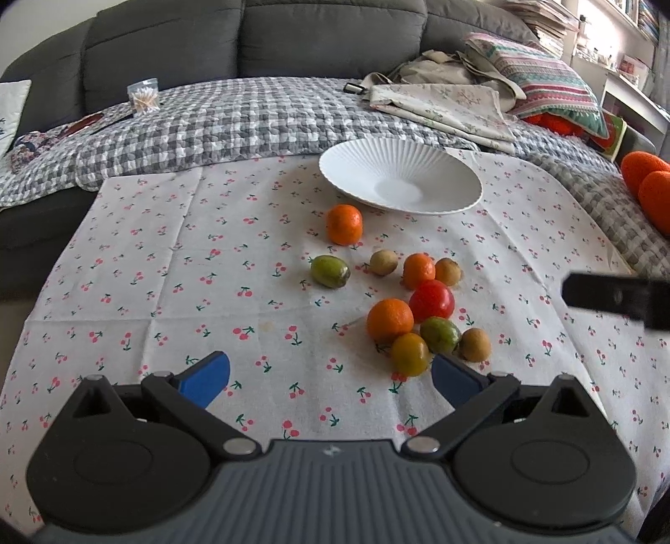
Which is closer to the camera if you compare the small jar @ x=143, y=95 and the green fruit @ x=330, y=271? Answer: green fruit
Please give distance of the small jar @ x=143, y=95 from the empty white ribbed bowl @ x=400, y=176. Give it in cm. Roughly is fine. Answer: 57
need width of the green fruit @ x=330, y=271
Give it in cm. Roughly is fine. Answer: 4
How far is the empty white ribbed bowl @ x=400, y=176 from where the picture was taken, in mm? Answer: 429
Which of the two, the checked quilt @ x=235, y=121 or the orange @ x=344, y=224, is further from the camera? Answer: checked quilt
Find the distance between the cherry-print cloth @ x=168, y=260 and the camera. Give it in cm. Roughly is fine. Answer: 31
